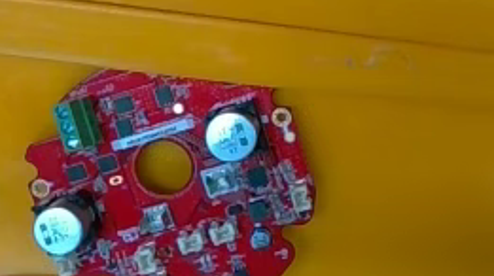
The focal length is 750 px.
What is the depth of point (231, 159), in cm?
22.9
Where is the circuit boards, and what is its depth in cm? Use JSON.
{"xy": [171, 191], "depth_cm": 25.2}
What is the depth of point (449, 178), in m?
0.259
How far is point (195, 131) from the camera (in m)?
0.244
